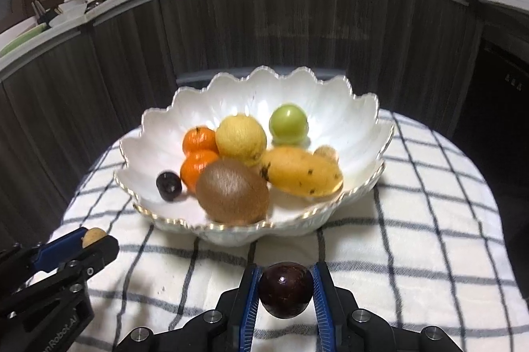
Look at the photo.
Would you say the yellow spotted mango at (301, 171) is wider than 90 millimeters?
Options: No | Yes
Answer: No
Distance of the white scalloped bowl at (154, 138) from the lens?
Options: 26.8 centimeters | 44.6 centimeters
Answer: 26.8 centimeters
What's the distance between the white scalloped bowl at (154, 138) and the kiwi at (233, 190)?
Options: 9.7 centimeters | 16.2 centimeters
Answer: 16.2 centimeters
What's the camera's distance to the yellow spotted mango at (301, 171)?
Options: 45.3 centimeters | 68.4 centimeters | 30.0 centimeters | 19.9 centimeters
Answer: 19.9 centimeters
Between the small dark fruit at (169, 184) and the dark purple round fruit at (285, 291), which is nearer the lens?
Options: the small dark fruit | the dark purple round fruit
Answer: the dark purple round fruit
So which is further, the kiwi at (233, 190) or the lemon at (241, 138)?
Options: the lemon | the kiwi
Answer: the lemon
